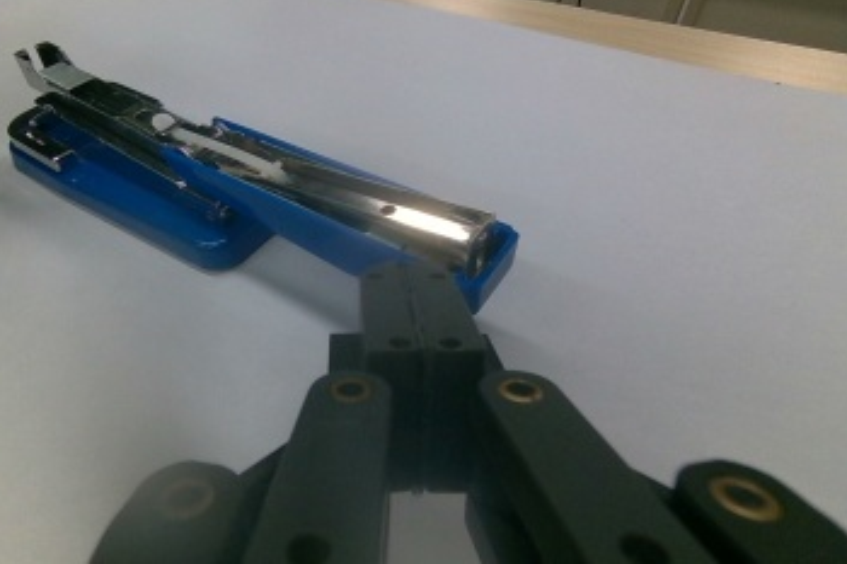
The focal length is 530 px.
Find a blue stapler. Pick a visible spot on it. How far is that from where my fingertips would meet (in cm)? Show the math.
Where the fingertips would meet: at (396, 303), depth ≈ 11.2 cm
Blue stapler: at (206, 187), depth ≈ 16.9 cm
Forward = object depth - fingertip depth = 16.9 - 11.2 = 5.7 cm
Right of the fingertips ≈ -5.6 cm
Down from the fingertips ≈ -3.4 cm
Total distance = √(forward² + right² + down²) = √(5.7² + (-5.6)² + (-3.4)²) = 8.7 cm
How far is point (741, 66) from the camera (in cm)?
29.1
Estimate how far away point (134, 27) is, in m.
0.323
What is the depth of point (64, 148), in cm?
20.4
